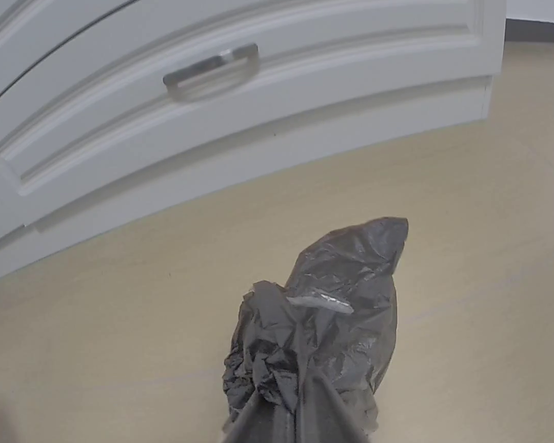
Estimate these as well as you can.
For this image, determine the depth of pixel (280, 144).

35.6 cm

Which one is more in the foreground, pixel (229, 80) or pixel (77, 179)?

pixel (229, 80)

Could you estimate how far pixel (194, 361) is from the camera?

21.6 cm

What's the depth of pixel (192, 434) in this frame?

17.0 cm

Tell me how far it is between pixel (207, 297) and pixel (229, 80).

23.8 cm

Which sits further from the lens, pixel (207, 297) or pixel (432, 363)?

pixel (207, 297)

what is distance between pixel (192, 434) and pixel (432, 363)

19.5 cm

